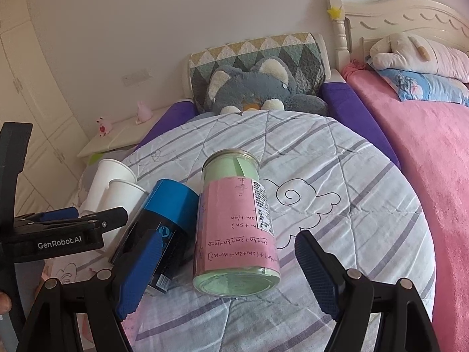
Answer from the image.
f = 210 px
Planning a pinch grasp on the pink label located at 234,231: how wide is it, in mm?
58 mm
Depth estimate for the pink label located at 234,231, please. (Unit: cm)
14.0 cm
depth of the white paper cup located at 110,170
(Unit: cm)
26.9 cm
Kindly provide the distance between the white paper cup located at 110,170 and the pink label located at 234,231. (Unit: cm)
22.5 cm
